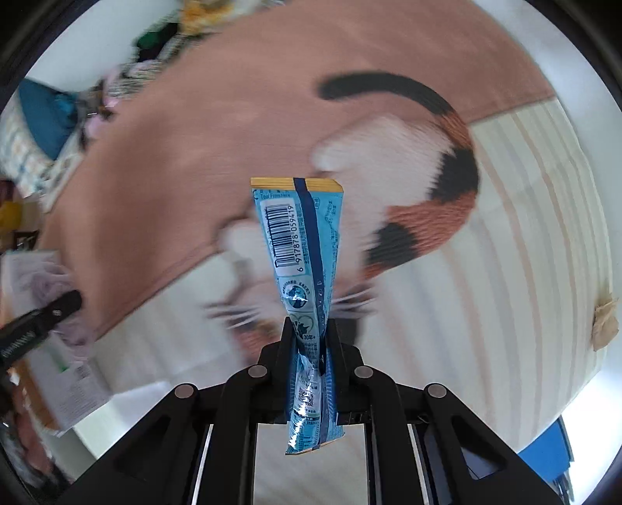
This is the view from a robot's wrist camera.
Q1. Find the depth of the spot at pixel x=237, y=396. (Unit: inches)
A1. 2.4

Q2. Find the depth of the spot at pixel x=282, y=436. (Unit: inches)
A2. 7.3

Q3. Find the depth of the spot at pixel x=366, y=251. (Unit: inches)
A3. 6.5

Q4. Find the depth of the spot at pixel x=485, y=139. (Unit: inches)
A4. 5.7

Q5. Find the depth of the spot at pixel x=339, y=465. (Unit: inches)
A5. 7.2

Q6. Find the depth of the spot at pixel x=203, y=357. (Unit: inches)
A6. 7.3

